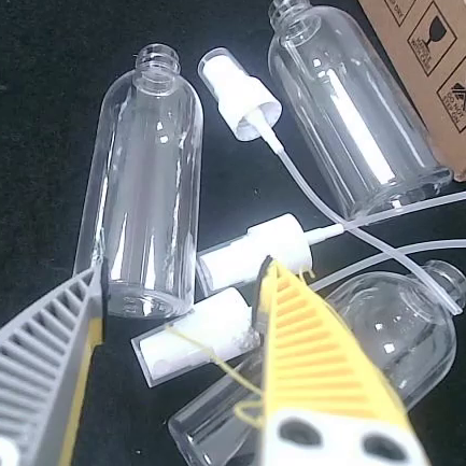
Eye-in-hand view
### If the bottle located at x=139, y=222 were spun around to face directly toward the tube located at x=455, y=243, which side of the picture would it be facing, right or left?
Right

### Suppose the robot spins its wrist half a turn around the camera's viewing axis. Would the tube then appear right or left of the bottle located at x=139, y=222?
Left

